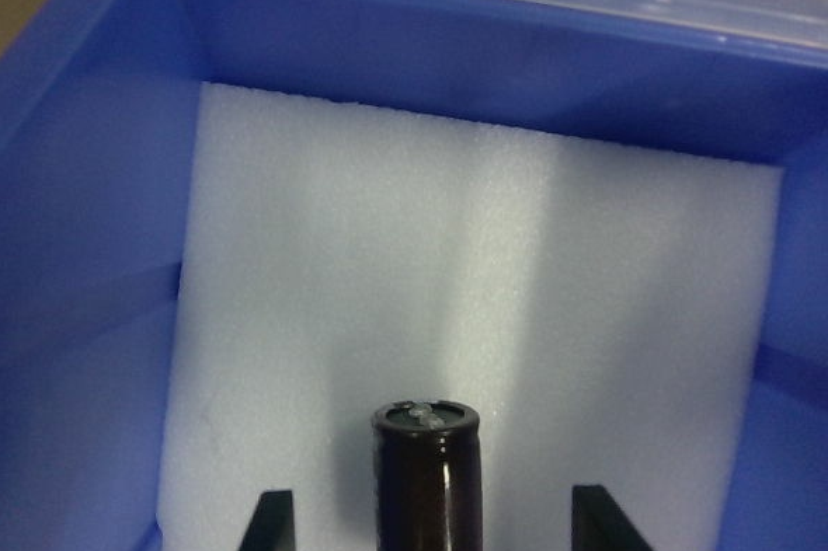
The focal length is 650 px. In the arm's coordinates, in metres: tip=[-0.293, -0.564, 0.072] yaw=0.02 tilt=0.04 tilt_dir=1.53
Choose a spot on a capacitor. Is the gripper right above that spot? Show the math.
Capacitor: pixel (427, 523)
Going straight down, the gripper lands at: (426, 487)
Error right in the picture ≈ 0.000 m
Error up in the picture ≈ -0.010 m
Picture right, in the arm's axes = (cos(yaw), sin(yaw)) = (cos(0.02), sin(0.02)) = (1.000, 0.020)
Picture up, in the arm's axes = (-sin(yaw), cos(yaw)) = (-0.020, 1.000)
Move = error right × picture right + error up × picture up = 0.000 × (1.000, 0.020) + (-0.010) × (-0.020, 1.000) = (0.000, -0.010) m
Goal = tip + move = (-0.293, -0.564) + (0.000, -0.010) = (-0.293, -0.574) m
Length of the move = √(0.000² + (-0.010)²) = 0.010 m
Lined up (within 0.02 m)? 0.010 < 0.02, so yes
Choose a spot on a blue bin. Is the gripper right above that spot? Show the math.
Blue bin: pixel (55, 292)
Going straight down, the gripper lands at: (426, 487)
Error right in the picture ≈ -0.078 m
Error up in the picture ≈ 0.060 m
Picture right, in the arm's axes = (cos(yaw), sin(yaw)) = (cos(0.02), sin(0.02)) = (1.000, 0.020)
Picture up, in the arm's axes = (-sin(yaw), cos(yaw)) = (-0.020, 1.000)
Move = error right × picture right + error up × picture up = -0.078 × (1.000, 0.020) + 0.060 × (-0.020, 1.000) = (-0.079, 0.058) m
Goal = tip + move = (-0.293, -0.564) + (-0.079, 0.058) = (-0.372, -0.506) m
Length of the move = √((-0.079)² + 0.058²) = 0.098 m
Lined up (within 0.02 m)? 0.098 ≥ 0.02, so no
